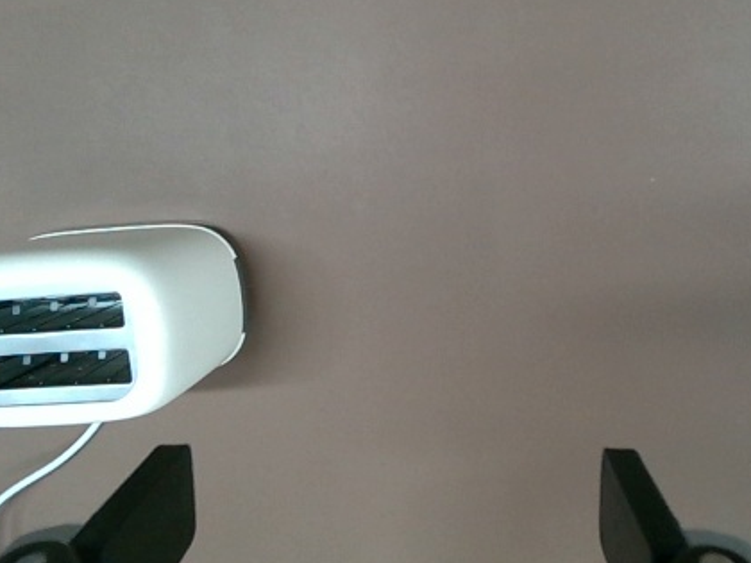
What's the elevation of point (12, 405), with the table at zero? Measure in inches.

5.6in

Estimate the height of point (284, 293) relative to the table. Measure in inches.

0.0in

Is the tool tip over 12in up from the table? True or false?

True

